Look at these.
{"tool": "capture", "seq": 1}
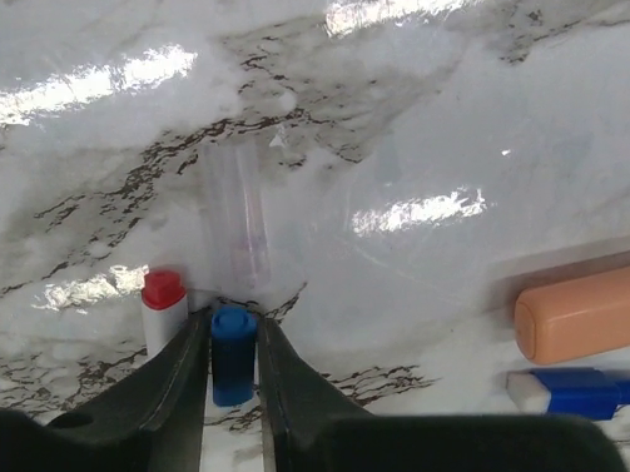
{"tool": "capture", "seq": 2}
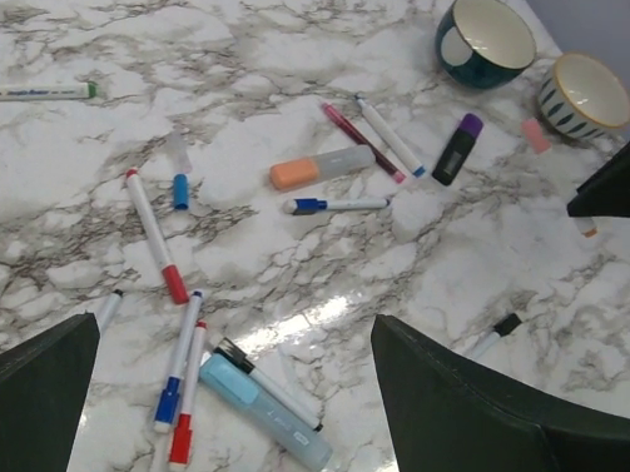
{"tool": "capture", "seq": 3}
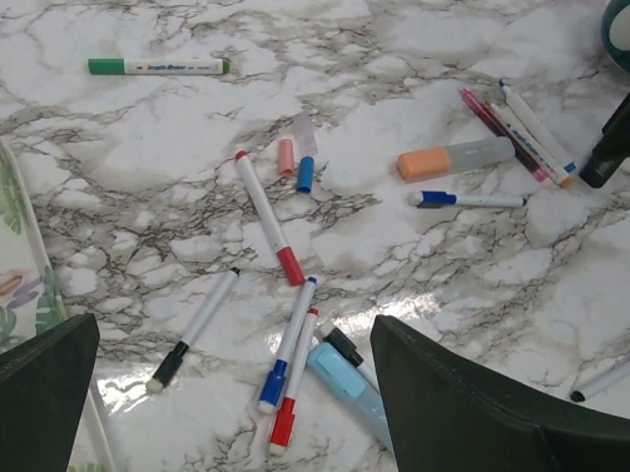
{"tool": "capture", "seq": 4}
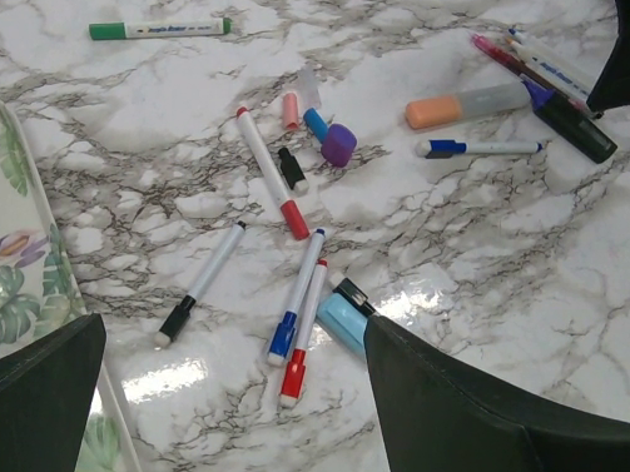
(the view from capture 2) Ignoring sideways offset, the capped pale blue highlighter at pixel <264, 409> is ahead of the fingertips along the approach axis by 7.1 cm.
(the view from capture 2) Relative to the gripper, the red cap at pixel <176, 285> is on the left.
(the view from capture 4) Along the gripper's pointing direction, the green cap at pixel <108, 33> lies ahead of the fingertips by 34.6 cm.
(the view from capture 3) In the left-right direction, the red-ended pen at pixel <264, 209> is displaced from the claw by 1.4 cm right.
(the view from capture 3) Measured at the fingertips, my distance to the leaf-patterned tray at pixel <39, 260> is 26.1 cm.
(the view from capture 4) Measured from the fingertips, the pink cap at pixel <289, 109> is 30.3 cm away.
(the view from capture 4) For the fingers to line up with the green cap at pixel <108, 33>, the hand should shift 12.1 cm left.
